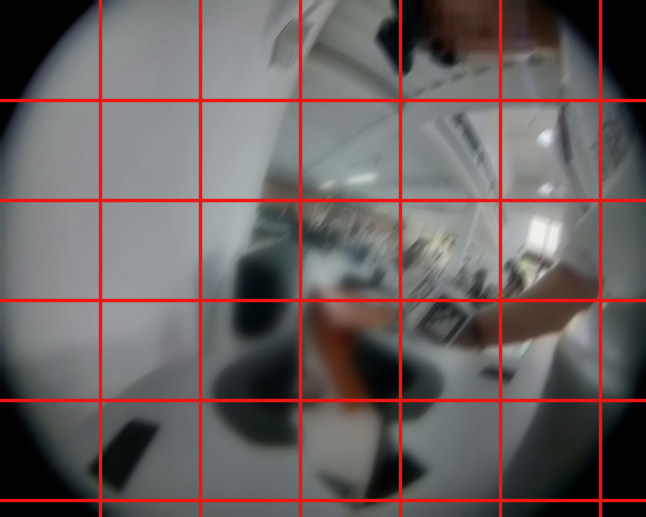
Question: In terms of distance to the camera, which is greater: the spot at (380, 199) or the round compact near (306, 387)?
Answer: the spot at (380, 199)

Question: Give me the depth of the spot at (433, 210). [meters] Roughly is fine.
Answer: approximately 3.8m

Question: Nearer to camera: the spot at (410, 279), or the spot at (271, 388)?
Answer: the spot at (271, 388)

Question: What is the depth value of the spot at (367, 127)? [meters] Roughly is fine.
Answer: approximately 1.9m

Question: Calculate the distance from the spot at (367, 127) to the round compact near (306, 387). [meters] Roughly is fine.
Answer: approximately 2.9m

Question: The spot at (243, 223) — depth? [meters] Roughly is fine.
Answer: approximately 0.7m

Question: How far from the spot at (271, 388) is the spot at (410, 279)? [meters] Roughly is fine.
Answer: approximately 3.3m

